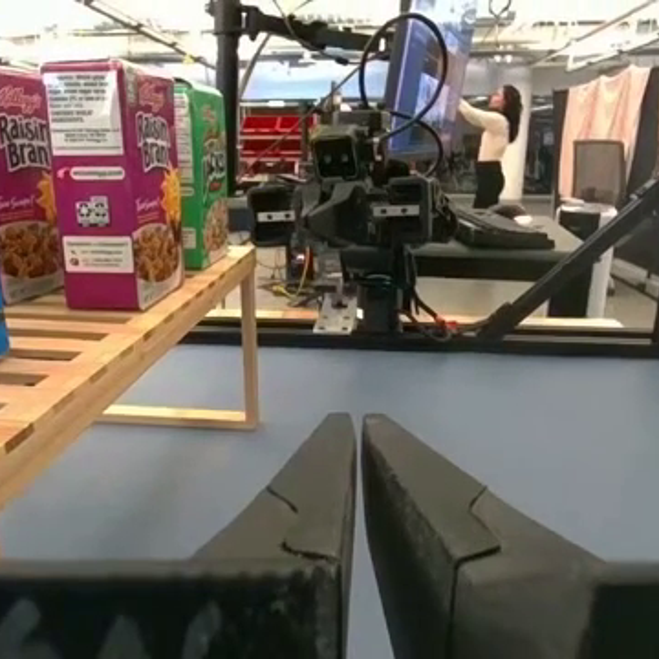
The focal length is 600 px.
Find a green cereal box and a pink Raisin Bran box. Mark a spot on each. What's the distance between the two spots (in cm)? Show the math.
Green cereal box: pixel (198, 99), depth ≈ 38.7 cm
Pink Raisin Bran box: pixel (108, 99), depth ≈ 27.4 cm
Difference in the image plane ≈ 5.0 cm
Depth difference = 38.7 − 27.4 = 11.3 cm
Straight-line distance = √(difference in the image plane² + depth difference²) = √(5.0² + 11.3²) = 12.4 cm
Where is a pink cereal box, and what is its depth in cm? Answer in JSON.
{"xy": [2, 90], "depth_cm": 30.4}
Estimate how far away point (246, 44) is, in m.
1.215
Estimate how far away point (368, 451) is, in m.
0.091
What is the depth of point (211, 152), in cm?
41.7
